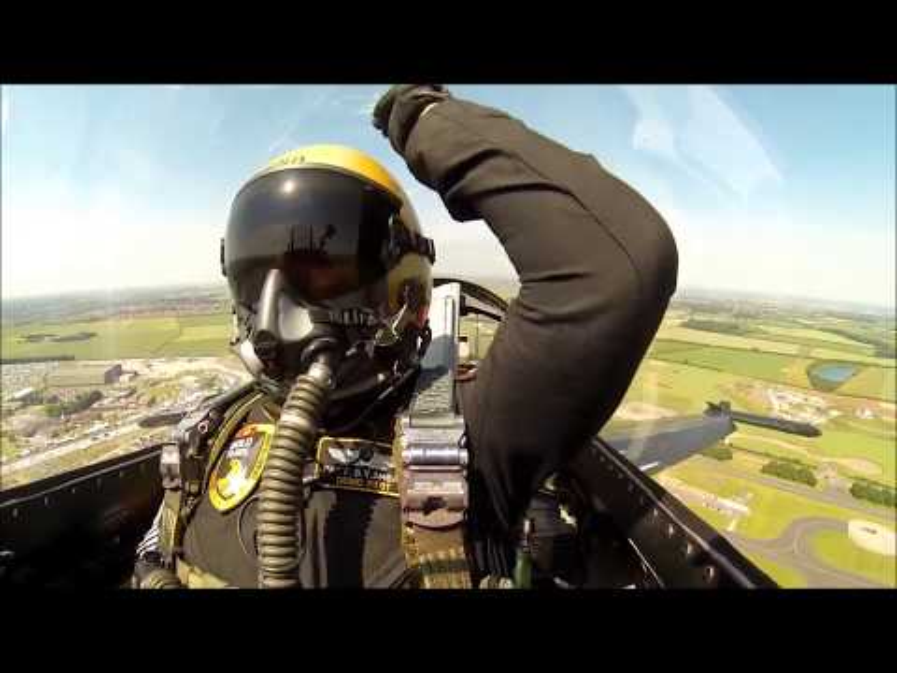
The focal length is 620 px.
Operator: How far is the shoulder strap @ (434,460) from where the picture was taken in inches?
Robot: 26.0in
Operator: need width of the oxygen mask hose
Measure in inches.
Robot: 1.5in
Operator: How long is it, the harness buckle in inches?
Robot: 4.2in
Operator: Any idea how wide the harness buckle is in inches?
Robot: 2.7in
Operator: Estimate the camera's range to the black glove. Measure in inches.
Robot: 28.1in
